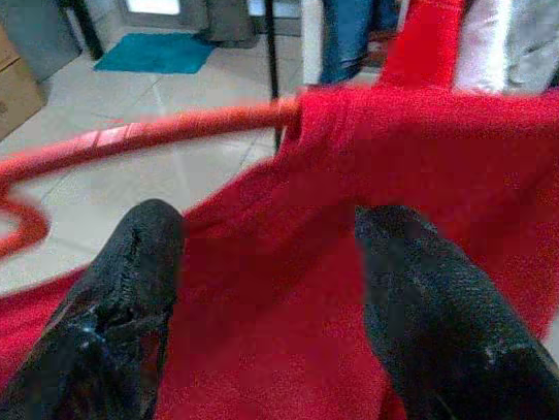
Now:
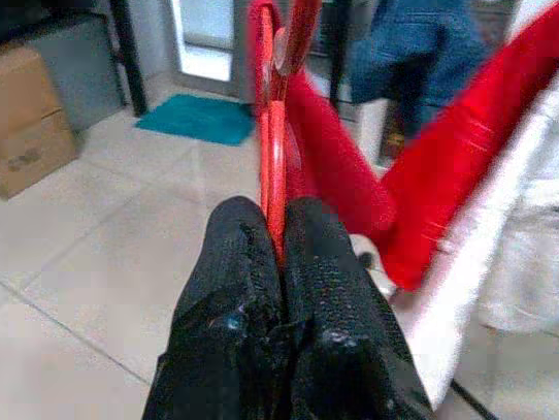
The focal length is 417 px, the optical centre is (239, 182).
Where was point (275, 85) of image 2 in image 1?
on the gripper
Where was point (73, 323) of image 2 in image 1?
[75, 239]
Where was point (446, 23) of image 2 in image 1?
out of view
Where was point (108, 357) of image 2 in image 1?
hidden
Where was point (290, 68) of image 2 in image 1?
on the gripper
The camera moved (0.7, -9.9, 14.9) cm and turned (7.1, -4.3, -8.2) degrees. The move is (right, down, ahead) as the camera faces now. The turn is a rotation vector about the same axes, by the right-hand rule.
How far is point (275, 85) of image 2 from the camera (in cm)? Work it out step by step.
Match in image 1: it moves with the camera, so can't triangulate
Depth: about 9.1 cm
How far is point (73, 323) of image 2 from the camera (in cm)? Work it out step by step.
Match in image 1: (75, 239)
Lens distortion: small
With the camera's turn undone = (75, 239) rotated by (-7.1, 4.3, 8.2) degrees = (97, 268)
Disparity in y = 268 - 323 = -55 px
Pixels from centre = 268 - 182 = 86 px
Depth = (focal length * move down - pixels from centre * move ahead) / disparity = (417 * (-9.9) - 86 * 14.9) / (-55) = (-4128.3 - 1281.4) / (-55) = -5409.7 / (-55) = 98.4 cm
